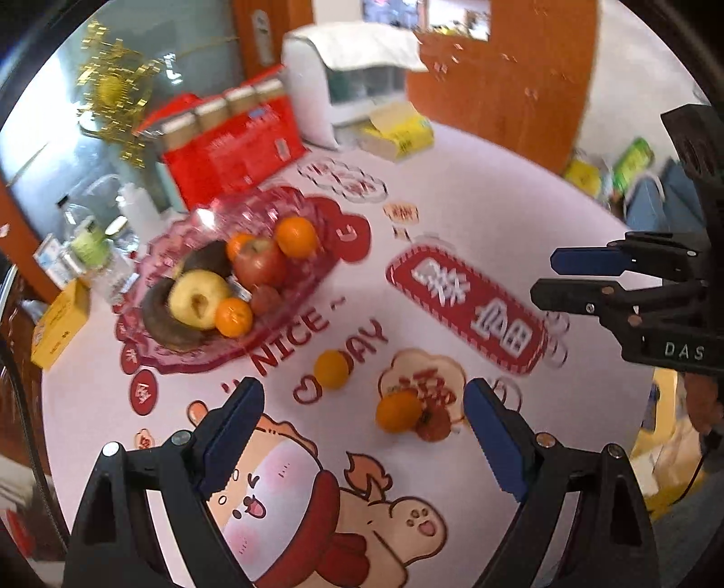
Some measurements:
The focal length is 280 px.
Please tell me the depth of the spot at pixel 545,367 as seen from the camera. 24.8 centimetres or so.
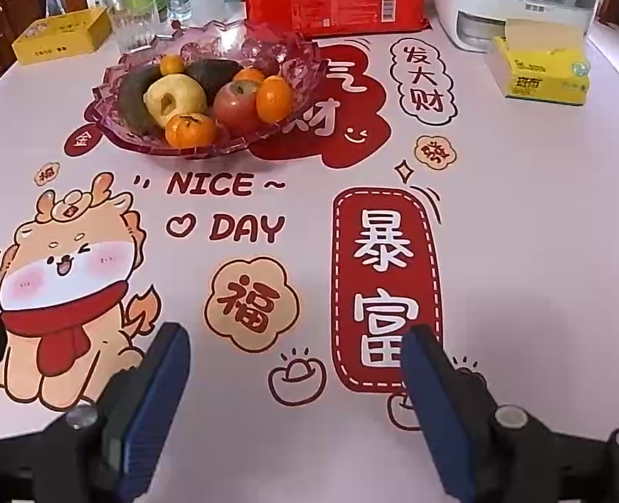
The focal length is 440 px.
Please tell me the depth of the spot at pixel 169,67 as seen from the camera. 46.5 centimetres or so.
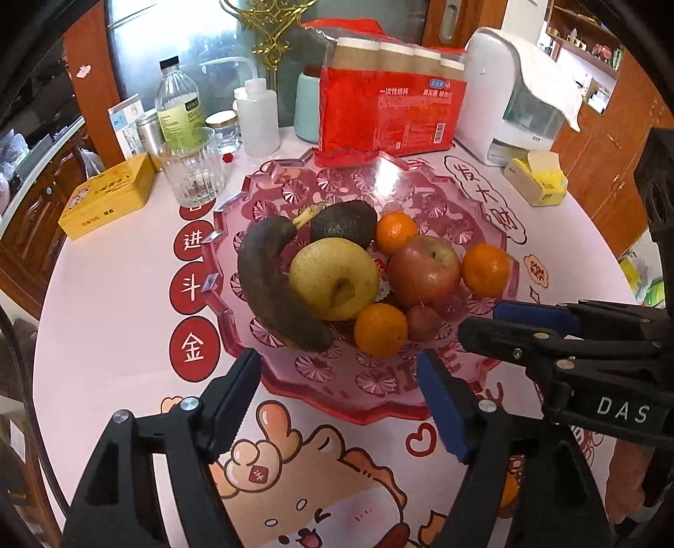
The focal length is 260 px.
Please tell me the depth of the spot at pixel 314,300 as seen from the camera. 18.7 centimetres or so.
